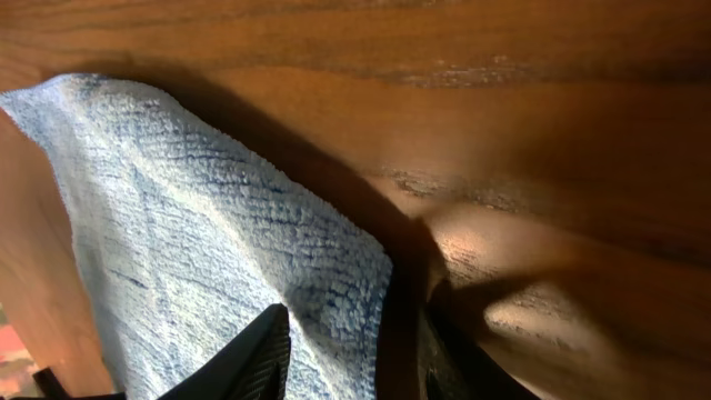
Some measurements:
[INFO] the cloth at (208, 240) offset left or right of the gripper: Left 6.1 centimetres.
[INFO] end effector to the cloth axial: 5.8 centimetres.
